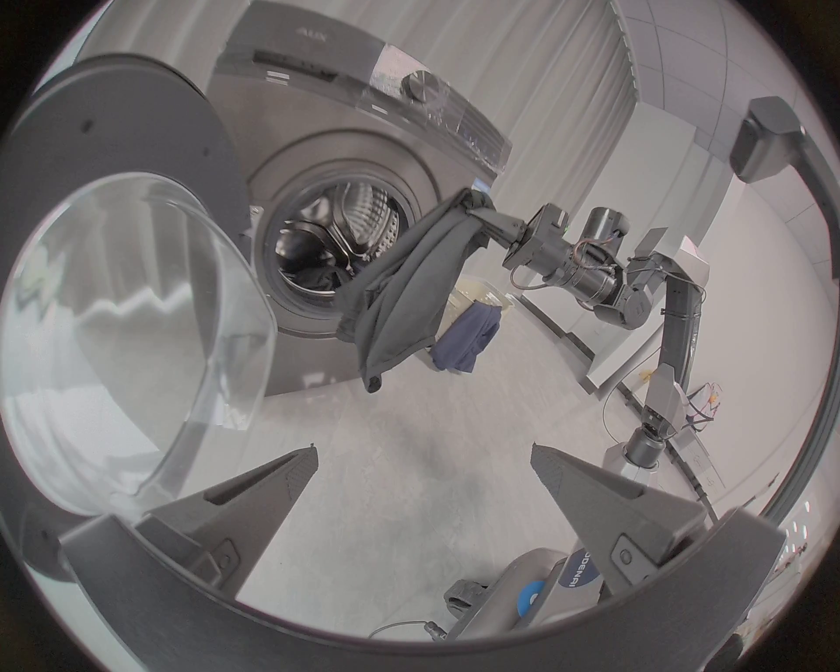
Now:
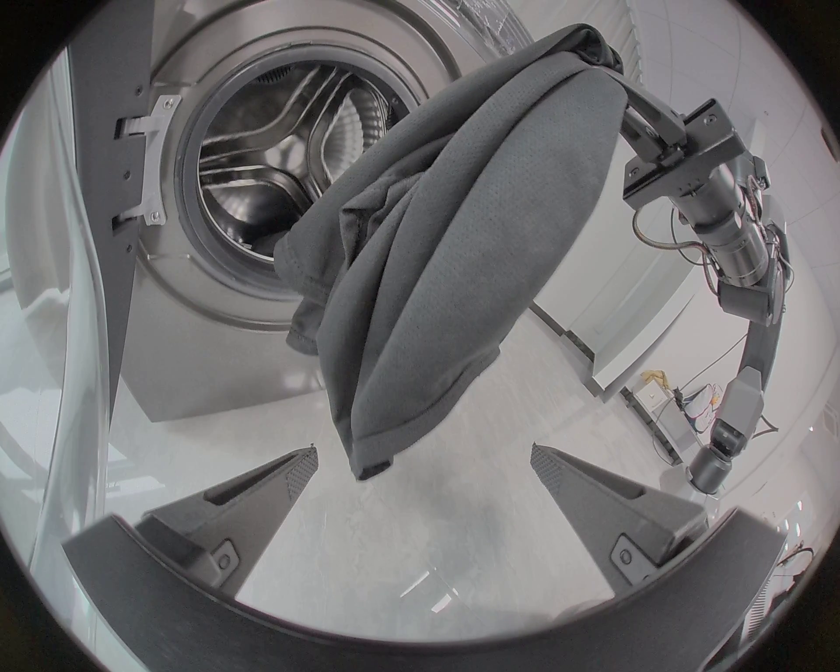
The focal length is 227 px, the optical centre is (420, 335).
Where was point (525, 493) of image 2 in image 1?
[506, 468]
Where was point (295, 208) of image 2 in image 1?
[323, 248]
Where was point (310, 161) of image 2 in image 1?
[334, 213]
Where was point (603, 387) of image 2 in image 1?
[597, 385]
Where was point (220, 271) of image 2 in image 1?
[288, 303]
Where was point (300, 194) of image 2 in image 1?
[327, 237]
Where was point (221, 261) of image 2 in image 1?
[289, 297]
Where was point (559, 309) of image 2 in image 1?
[559, 313]
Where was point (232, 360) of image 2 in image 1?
[289, 357]
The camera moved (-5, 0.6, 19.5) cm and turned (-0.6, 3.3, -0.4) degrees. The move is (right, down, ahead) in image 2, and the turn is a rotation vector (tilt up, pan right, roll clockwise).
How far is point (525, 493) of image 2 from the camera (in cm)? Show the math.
Match in image 1: (506, 468)
Lens distortion: too large to triangulate
Depth: about 57.7 cm
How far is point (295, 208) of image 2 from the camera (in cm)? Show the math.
Match in image 1: (323, 248)
Lens distortion: too large to triangulate
Depth: about 46.2 cm
